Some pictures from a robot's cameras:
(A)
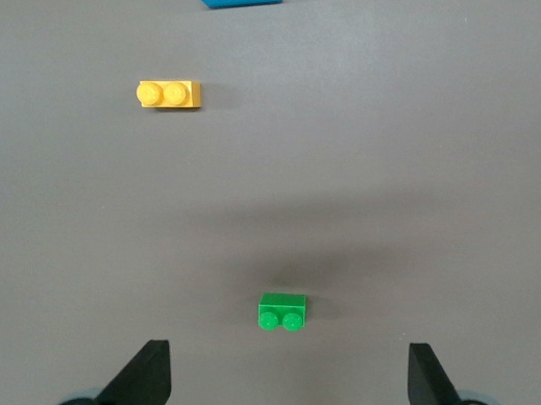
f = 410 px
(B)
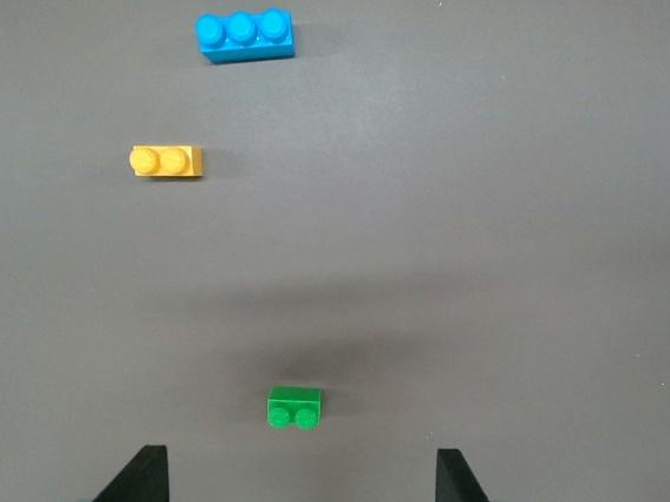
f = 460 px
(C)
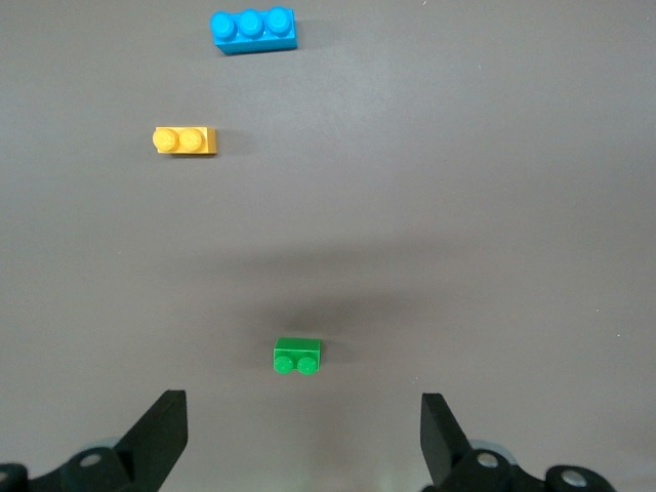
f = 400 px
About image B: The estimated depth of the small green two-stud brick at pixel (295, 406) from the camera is 53.8 centimetres.
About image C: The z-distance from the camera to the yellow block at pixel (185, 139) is 46.9 centimetres.
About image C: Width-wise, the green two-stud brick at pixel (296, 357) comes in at 6.3 centimetres.
